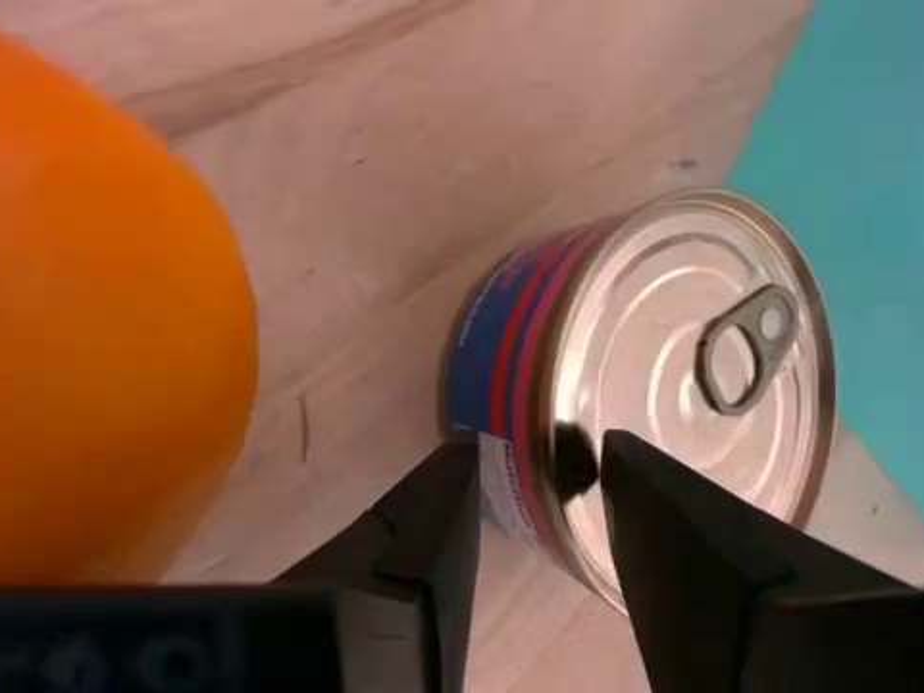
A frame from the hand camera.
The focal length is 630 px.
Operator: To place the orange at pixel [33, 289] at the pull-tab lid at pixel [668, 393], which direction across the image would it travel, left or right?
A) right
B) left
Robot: A
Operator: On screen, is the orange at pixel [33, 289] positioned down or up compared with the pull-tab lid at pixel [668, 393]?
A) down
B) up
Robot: B
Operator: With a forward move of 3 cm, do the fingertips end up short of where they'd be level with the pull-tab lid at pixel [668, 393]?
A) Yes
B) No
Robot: B
